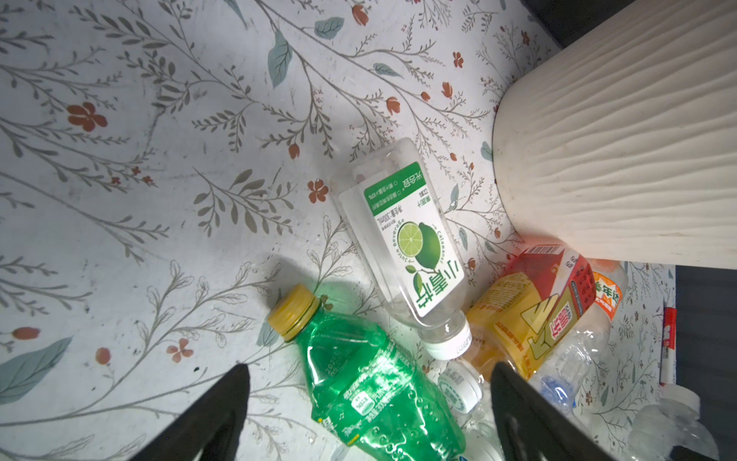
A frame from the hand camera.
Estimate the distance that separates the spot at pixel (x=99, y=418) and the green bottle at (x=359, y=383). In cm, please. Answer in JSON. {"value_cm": 13.6}
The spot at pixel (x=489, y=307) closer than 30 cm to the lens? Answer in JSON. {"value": true}
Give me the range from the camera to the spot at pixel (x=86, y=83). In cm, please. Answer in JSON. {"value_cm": 13.7}
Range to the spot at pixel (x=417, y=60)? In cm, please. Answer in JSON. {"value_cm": 25.0}
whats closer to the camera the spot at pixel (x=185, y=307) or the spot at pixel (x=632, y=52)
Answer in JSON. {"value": "spot at pixel (x=185, y=307)"}
